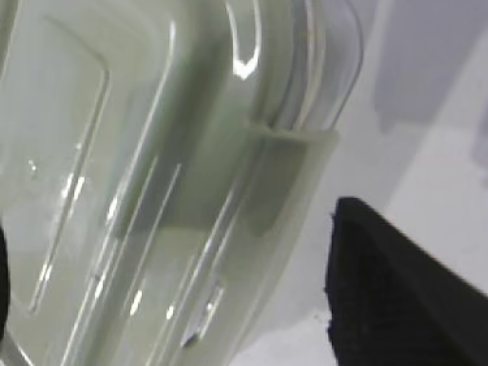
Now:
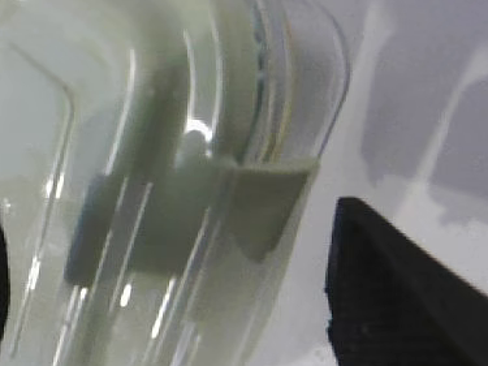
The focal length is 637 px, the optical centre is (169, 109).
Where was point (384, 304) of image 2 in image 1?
on the gripper
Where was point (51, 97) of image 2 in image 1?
[85, 65]
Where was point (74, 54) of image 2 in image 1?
[113, 24]
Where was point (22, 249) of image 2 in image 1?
[48, 210]
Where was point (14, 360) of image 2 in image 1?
[34, 314]
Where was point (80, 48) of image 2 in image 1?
[118, 19]
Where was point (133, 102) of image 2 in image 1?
[173, 69]
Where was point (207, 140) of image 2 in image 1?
[244, 106]
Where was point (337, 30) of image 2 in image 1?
[349, 15]
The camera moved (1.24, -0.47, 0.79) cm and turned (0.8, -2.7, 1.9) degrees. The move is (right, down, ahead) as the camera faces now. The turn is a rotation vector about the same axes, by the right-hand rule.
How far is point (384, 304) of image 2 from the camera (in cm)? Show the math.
In image 1: it moves with the camera, so can't triangulate
Estimated depth ≈ 9.3 cm
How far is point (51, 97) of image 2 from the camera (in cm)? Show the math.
In image 1: (85, 65)
Lens distortion: small
Corrected for the turn = (85, 65) rotated by (-0.8, 2.7, -1.9) degrees = (114, 76)
Parallax in x = 114 - 51 = 63 px
Pixels from centre = 114 - 169 = -55 px
Depth = (focal length · move right - pixels from centre · move ahead) / parallax = (637 · 1.24 - (-55) · 0.79) / 63 = (789.88 - (-43.45)) / 63 = 833.33 / 63 = 13.2 cm
